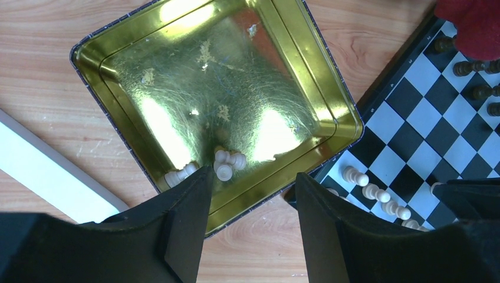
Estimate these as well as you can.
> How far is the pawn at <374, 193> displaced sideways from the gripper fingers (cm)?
right by 11.7
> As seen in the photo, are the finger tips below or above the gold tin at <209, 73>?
below
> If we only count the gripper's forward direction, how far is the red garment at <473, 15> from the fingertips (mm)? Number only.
114
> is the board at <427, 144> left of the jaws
no
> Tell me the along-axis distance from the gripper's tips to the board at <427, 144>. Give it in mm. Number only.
95
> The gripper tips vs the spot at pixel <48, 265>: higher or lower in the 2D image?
higher
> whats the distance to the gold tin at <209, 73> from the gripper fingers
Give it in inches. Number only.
5.0
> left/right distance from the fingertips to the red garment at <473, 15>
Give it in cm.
right by 16.0
